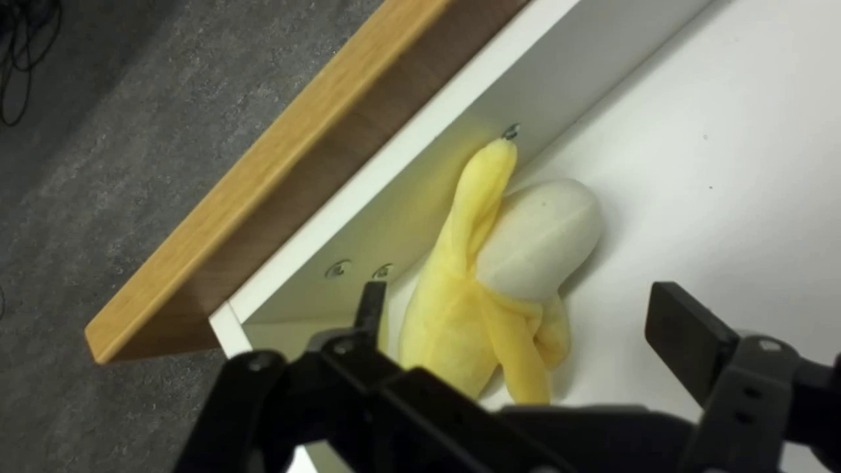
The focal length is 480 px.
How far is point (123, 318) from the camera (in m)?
0.183
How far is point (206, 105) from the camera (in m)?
1.373
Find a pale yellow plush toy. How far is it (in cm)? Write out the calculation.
Position in the image: (453, 316)
Endpoints: (433, 246), (560, 296)
Apparent size = √((560 − 433)² + (296 − 246)²) = 136 px
True size ≈ 6.0 cm
Depth = focal length × true size ÷ apparent size = 480 × 6.0 ÷ 136 = 21.2 cm
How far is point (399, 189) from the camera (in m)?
0.187
